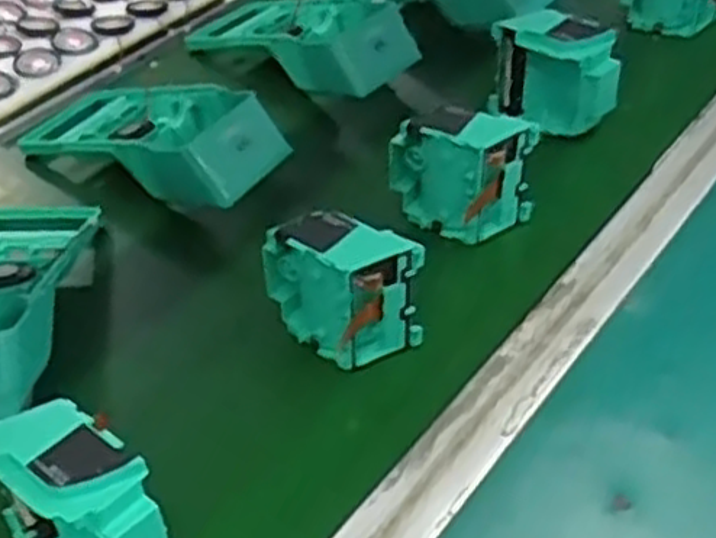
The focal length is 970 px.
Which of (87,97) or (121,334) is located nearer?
(121,334)

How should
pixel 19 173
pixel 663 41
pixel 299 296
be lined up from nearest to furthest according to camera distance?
pixel 299 296, pixel 19 173, pixel 663 41

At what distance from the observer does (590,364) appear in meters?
0.506

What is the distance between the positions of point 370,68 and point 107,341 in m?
0.288

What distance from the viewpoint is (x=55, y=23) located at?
0.794m

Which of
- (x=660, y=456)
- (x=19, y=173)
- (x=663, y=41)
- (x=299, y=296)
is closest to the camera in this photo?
(x=660, y=456)

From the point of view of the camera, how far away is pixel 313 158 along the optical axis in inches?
27.30

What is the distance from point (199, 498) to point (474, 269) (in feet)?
0.730

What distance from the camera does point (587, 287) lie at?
55.3 cm

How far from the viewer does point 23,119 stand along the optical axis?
2.336ft

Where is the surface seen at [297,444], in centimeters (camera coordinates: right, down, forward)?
(-3.1, 9.1, 50.0)

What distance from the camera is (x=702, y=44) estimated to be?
0.799m

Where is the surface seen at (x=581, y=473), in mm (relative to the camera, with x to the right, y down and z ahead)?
(105, 96, 451)

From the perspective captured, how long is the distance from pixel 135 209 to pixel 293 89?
172mm

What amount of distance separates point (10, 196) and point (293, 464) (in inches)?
11.68

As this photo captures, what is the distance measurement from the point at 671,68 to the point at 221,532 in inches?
21.92

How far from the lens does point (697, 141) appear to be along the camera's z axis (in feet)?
2.208

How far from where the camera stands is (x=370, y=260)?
0.486 meters

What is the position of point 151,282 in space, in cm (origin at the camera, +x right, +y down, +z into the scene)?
(-12.7, 0.8, 59.4)

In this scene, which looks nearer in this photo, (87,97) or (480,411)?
(480,411)

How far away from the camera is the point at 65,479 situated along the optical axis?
0.384 meters

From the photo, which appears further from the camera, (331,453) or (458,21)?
(458,21)
